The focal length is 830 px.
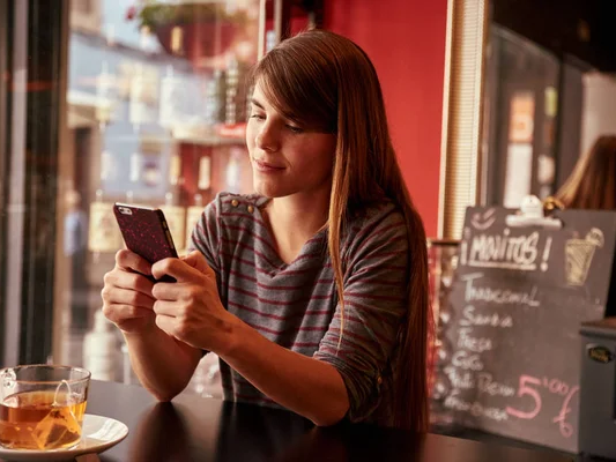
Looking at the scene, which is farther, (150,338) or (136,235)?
(150,338)

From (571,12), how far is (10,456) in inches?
90.8

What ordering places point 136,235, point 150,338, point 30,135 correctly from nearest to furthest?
point 136,235, point 150,338, point 30,135

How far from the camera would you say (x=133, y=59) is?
3176 mm

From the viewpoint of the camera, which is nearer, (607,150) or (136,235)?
(136,235)

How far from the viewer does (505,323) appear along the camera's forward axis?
241 cm

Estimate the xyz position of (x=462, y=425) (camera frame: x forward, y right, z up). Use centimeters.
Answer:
(247, 46, -58)

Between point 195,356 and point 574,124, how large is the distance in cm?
163

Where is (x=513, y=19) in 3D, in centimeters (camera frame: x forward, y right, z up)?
(274, 68, 70)

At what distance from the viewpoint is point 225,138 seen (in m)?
3.20

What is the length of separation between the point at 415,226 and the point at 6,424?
2.48ft

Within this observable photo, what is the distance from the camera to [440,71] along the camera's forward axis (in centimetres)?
286

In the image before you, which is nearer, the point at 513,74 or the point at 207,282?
the point at 207,282

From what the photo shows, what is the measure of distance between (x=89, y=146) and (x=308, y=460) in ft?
7.75

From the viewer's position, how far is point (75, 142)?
9.77 ft

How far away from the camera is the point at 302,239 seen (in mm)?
1495

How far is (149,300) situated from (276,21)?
2.21m

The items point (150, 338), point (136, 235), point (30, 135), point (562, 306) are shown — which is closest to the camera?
point (136, 235)

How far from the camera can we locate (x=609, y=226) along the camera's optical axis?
2226mm

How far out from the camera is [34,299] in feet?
9.17

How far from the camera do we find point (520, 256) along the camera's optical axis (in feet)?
7.89

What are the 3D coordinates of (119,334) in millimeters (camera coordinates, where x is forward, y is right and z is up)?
(3223, -729, -400)

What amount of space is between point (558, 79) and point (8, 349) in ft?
6.49
